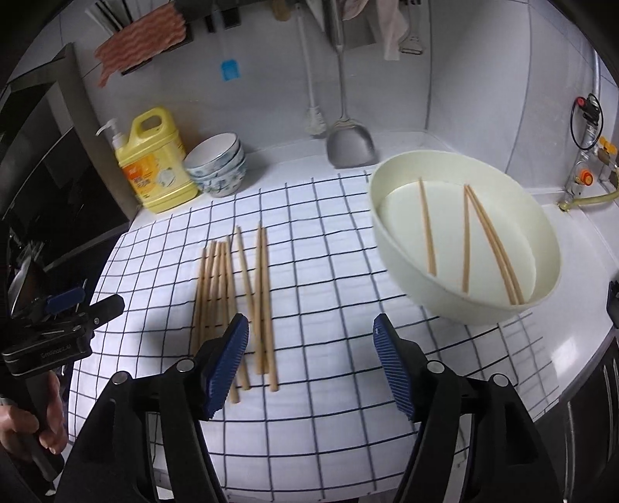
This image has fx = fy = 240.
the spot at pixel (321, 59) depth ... 33 cm.
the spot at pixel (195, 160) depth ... 40 cm.
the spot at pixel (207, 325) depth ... 27 cm.
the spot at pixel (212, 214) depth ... 40 cm.
